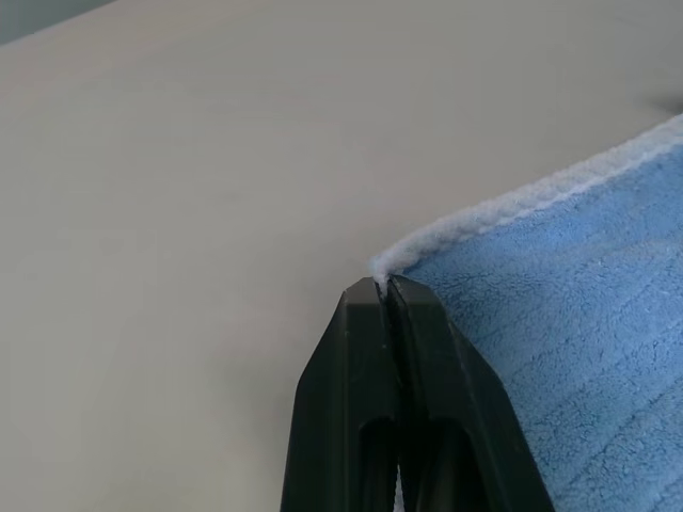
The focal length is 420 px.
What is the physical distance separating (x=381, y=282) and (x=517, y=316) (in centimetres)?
3.5

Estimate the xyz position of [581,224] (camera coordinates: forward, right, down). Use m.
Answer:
(0.106, 0.061, -0.008)

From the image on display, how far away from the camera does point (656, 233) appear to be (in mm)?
105

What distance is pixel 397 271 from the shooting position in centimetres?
10.3

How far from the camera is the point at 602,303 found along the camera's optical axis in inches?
3.77

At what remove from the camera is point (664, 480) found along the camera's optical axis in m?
0.080

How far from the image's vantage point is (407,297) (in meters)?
0.078

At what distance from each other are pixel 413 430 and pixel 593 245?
0.241 feet

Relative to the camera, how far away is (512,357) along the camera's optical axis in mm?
93

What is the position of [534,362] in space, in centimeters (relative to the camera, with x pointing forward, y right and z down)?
(9.2, 4.3, 2.3)

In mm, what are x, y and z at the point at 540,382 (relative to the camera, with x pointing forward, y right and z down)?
(91, 43, 27)

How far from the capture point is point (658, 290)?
0.318 ft

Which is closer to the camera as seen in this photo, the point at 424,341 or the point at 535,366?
the point at 424,341

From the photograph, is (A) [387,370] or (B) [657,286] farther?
(B) [657,286]

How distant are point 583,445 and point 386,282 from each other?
2.03 inches

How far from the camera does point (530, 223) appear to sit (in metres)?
0.106

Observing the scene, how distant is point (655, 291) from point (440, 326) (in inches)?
2.47

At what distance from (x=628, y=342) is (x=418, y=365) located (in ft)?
0.194

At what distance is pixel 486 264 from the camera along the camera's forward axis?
0.102 metres

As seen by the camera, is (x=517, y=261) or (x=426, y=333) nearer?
(x=426, y=333)

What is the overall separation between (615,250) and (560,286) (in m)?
0.019
